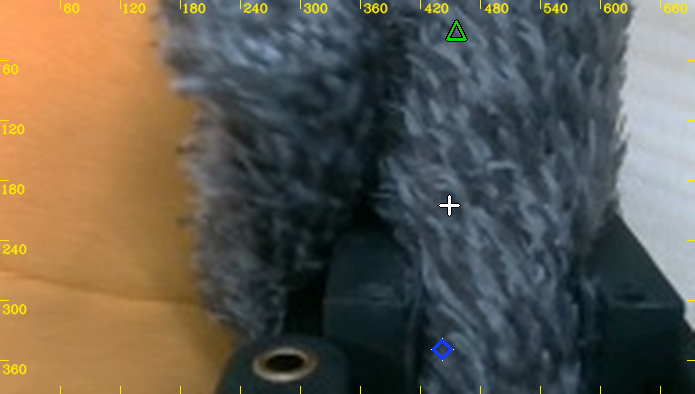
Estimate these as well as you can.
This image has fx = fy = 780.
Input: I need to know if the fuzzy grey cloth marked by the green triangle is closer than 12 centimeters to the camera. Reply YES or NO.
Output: YES
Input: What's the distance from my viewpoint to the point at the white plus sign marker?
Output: The point at the white plus sign marker sits 7.9 centimeters from the camera.
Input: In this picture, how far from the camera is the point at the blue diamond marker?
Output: The depth at the point at the blue diamond marker is 7.7 centimeters.
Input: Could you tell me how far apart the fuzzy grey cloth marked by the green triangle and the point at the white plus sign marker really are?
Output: The Euclidean distance from the fuzzy grey cloth marked by the green triangle to the point at the white plus sign marker measures 1.8 centimeters.
